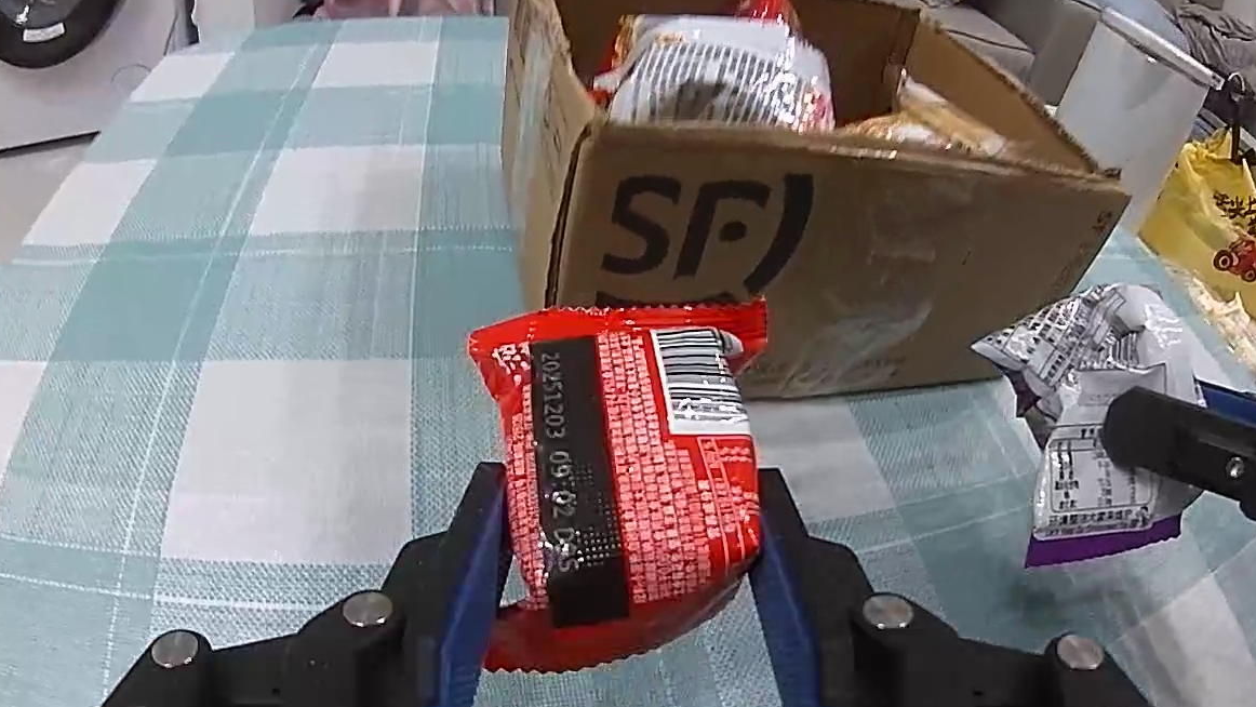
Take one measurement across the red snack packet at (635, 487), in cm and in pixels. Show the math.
Actual size ≈ 4.3 cm
Edges: (505, 492), (757, 483)
Size in the image = √((757 - 505)² + (492 - 483)²) = 252 px
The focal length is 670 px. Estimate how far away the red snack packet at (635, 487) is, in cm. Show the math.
Distance from the camera = focal length × actual size / size in the image = 670 × 4.3 / 252 = 11.4 cm
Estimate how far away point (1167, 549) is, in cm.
24.0
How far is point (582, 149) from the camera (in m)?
0.181
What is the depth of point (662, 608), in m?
0.104
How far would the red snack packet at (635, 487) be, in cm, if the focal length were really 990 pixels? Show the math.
Distance from the camera = focal length × actual size / size in the image = 990 × 4.3 / 252 = 16.9 cm
